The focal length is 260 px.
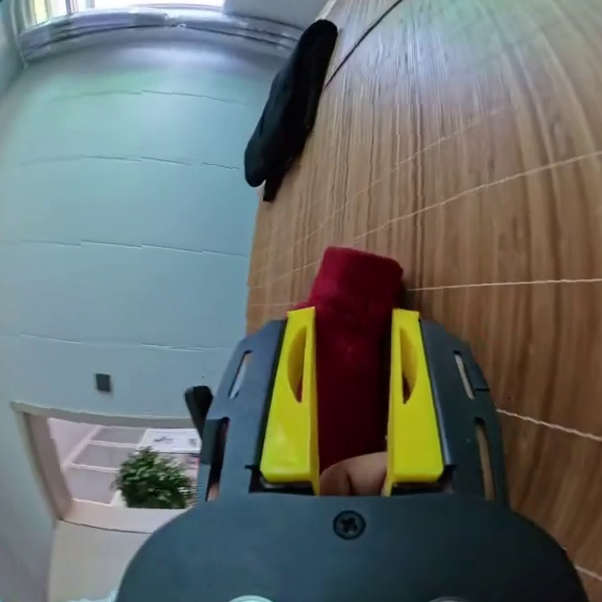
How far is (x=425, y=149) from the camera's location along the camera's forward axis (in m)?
0.21

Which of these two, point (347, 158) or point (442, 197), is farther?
point (347, 158)

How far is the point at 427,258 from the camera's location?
205mm

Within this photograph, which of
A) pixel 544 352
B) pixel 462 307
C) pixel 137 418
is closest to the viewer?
pixel 544 352

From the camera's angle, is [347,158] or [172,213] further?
[172,213]

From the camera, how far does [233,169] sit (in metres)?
1.89

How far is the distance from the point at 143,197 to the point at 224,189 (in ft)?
1.94

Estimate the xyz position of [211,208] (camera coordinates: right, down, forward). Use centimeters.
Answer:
(-66.3, -66.4, 182.8)

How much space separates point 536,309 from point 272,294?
0.69 meters

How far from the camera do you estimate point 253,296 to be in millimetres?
1044

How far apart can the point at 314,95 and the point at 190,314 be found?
5.036ft

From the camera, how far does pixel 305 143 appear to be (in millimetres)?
624

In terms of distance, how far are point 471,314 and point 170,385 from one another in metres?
1.91

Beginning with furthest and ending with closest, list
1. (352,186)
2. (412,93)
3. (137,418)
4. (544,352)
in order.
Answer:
(137,418) > (352,186) > (412,93) > (544,352)

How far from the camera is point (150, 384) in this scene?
162.1 centimetres

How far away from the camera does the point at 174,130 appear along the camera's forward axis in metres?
1.74

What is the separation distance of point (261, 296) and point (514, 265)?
0.84 metres

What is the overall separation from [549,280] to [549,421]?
82 mm

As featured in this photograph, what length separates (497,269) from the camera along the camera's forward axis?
0.460 ft

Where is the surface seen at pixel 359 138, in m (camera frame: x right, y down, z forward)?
(0.076, -0.242, 0.344)

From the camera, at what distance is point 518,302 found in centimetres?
12.3

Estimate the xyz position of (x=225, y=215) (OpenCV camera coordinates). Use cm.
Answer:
(-56.2, -62.1, 186.4)

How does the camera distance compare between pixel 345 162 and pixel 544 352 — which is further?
pixel 345 162
